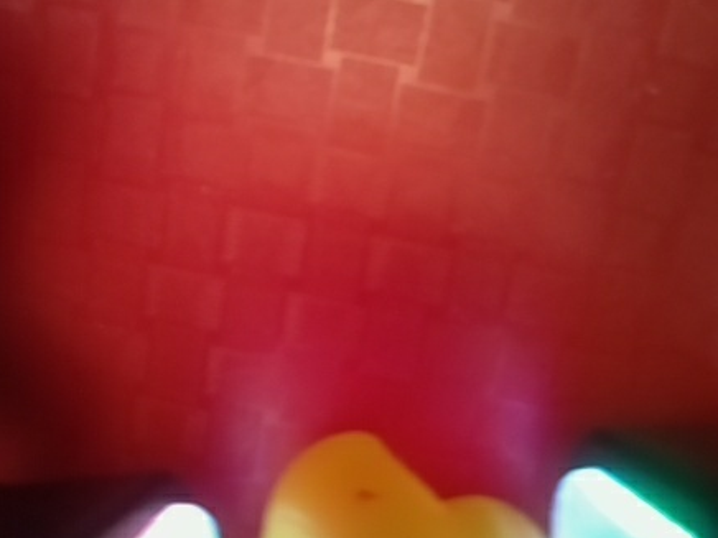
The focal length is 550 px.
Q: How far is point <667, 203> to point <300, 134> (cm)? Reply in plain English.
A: It's about 4.5cm.
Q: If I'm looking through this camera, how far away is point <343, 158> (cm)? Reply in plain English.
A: I'd estimate 6.6cm.
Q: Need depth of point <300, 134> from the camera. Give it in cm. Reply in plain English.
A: Around 6.6cm.
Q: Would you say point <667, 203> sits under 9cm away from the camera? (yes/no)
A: yes
